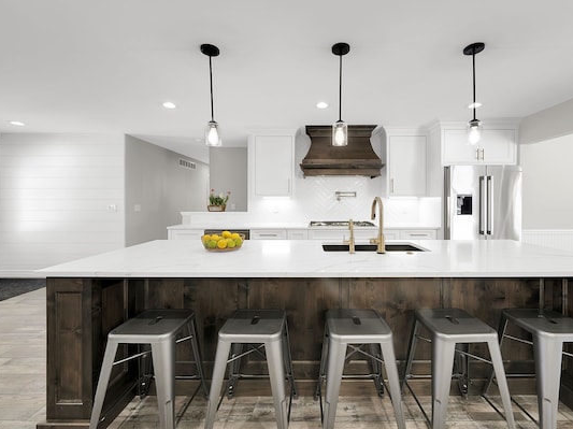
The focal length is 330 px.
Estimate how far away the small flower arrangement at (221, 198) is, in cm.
526.8
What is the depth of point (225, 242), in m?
2.165
